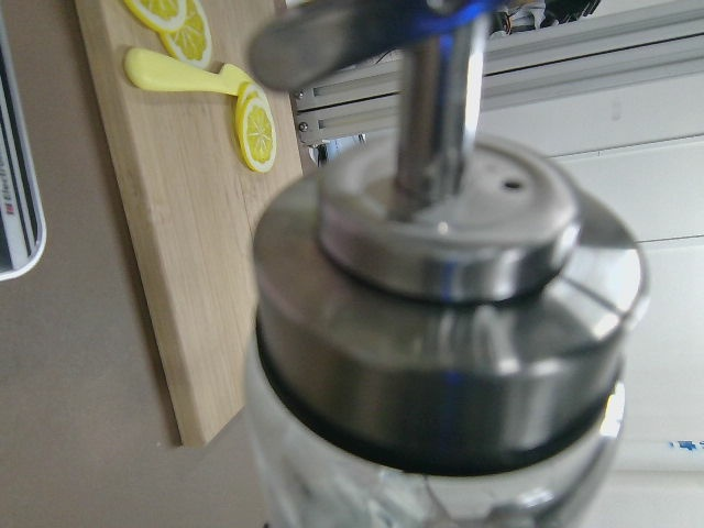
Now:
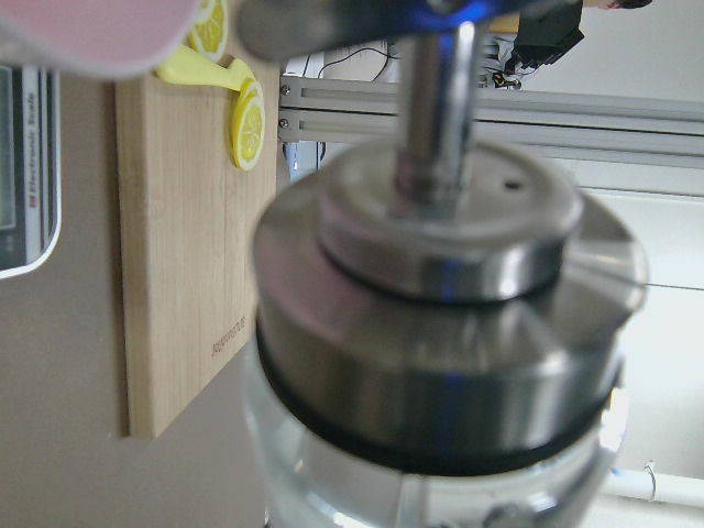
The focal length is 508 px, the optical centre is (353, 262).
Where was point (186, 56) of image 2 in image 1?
[165, 64]
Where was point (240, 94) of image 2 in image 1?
[238, 97]
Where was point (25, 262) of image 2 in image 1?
[12, 266]
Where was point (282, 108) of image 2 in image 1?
[298, 112]
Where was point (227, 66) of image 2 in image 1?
[218, 72]
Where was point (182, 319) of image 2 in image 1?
[215, 323]
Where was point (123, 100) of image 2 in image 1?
[108, 115]
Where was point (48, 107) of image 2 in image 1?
[11, 119]
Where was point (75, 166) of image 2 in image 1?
[67, 182]
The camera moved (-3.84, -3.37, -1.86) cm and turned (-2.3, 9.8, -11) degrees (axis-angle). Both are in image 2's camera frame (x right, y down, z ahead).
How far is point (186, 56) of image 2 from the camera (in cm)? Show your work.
Same point in image 1: (165, 64)
Lens distortion: small
With the camera's turn undone = (165, 64) rotated by (2.3, -9.8, 11) degrees = (103, -21)
Parallax in x = 103 - 186 = -83 px
Pixels from centre = 103 - 353 = -250 px
Depth = (focal length * move right - pixels from centre * move ahead) / parallax = (508 * (-3.84) - (-250) * (-1.86)) / (-83) = (-1950.72 - 465) / (-83) = -2415.72 / (-83) = 29.1 cm
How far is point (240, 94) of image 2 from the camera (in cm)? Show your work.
Same point in image 1: (238, 97)
Lens distortion: small
With the camera's turn undone = (238, 97) rotated by (2.3, -9.8, 11) degrees = (179, 36)
Parallax in x = 179 - 240 = -61 px
Pixels from centre = 179 - 353 = -174 px
Depth = (focal length * move right - pixels from centre * move ahead) / parallax = (508 * (-3.84) - (-174) * (-1.86)) / (-61) = (-1950.72 - 323.64) / (-61) = -2274.36 / (-61) = 37.3 cm
